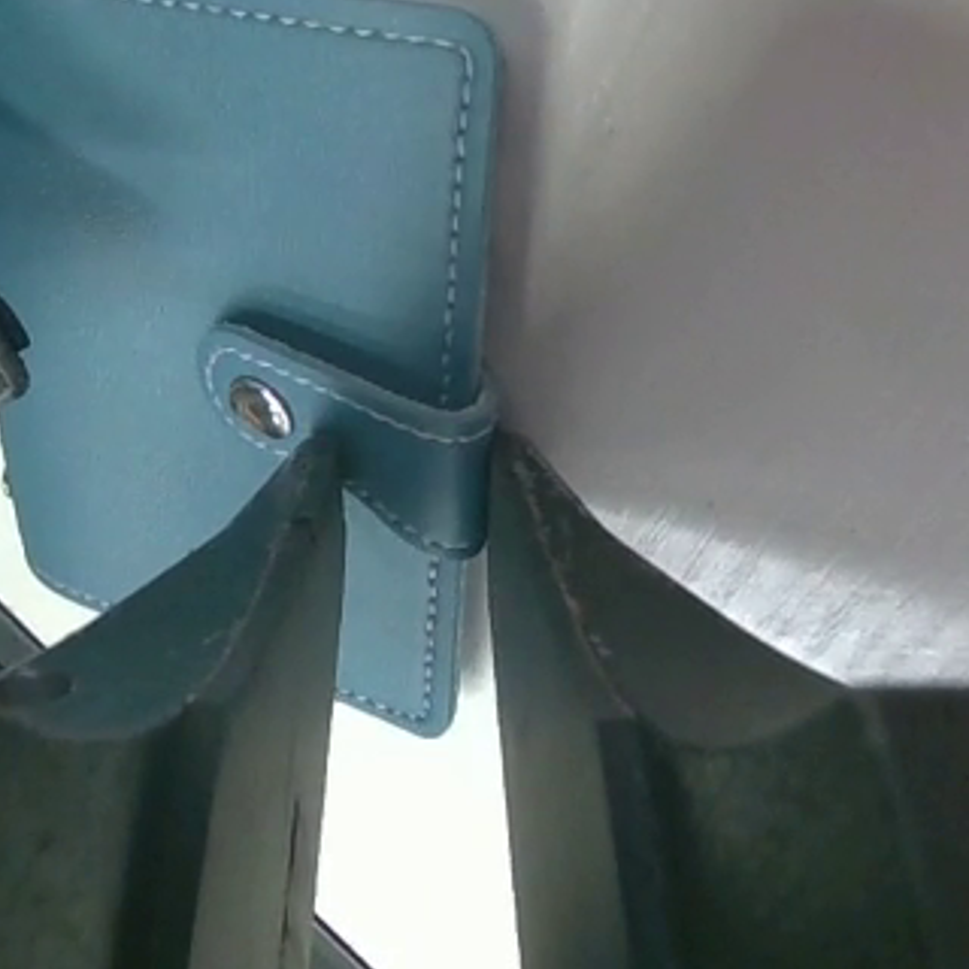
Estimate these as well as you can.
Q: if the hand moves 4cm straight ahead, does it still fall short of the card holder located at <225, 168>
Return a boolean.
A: false
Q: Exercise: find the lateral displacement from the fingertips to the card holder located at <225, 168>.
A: left by 2.2cm
